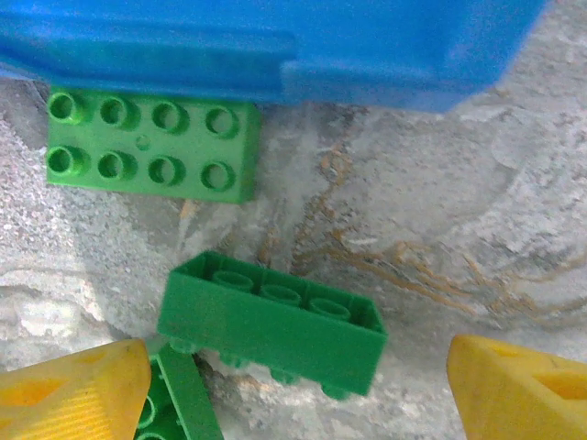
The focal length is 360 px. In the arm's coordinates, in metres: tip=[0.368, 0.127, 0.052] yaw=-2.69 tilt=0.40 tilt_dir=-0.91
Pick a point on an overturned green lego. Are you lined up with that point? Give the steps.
Overturned green lego: pixel (271, 321)
Going straight down, the gripper lands at: (300, 347)
Error right in the picture ≈ -0.008 m
Error up in the picture ≈ 0.007 m
Picture right, in the arm's axes = (cos(yaw), sin(yaw)) = (cos(-2.69), sin(-2.69)) = (-0.900, -0.436)
Picture up, in the arm's axes = (-sin(yaw), cos(yaw)) = (0.436, -0.900)
Move = error right × picture right + error up × picture up = -0.008 × (-0.900, -0.436) + 0.007 × (0.436, -0.900) = (0.010, -0.003) m
Target = tip + move = (0.368, 0.127) + (0.010, -0.003) = (0.378, 0.124) m
Distance to move = √(0.010² + (-0.003)²) = 0.010 m
Lined up (within 0.02 m)? 0.010 < 0.02, so yes
